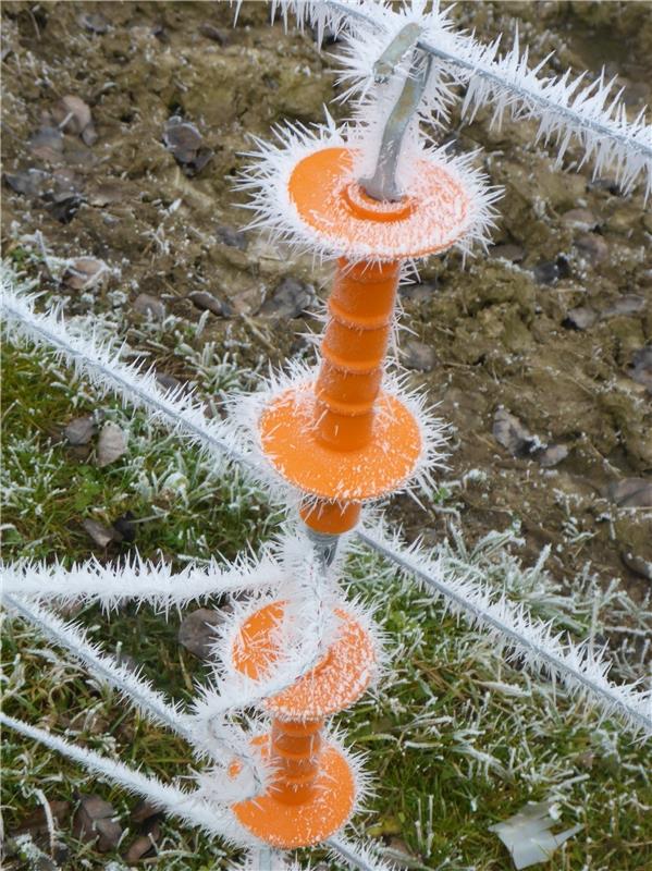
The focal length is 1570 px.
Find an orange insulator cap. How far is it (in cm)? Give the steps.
Position in the image: (318, 682)
Edges: (233, 646), (369, 681)
Size in pixels = sqrt((369 - 233)^2 + (681 - 646)^2) = 140 px
Real size ≈ 6.2 cm
Depth = focal length * real size / size in pixels = 1570 * 6.2 / 140 = 69.5 cm
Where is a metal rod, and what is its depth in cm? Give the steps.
Position in the image: (397, 124)
Edges: (380, 198), (404, 28)
Size in pixels = sqrt((404 - 380)^2 + (198 - 28)^2) = 172 px
Real size ≈ 6.0 cm
Depth = focal length * real size / size in pixels = 1570 * 6.0 / 172 = 54.8 cm
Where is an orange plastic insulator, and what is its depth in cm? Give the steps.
Position in the image: (299, 735)
Edges: (284, 602), (297, 846)
Size in pixels = sqrt((297 - 284)^2 + (846 - 602)^2) = 244 px
Real size ≈ 11.4 cm
Depth = focal length * real size / size in pixels = 1570 * 11.4 / 244 = 73.4 cm
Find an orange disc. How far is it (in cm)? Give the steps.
Position in the image: (372, 217)
Edges: (290, 195), (468, 223)
Size in pixels = sqrt((468 - 290)^2 + (223 - 195)^2) = 180 px
Real size ≈ 6.4 cm
Depth = focal length * real size / size in pixels = 1570 * 6.4 / 180 = 55.8 cm
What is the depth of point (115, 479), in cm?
98.3
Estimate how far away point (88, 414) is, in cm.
100.9
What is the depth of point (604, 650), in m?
0.96
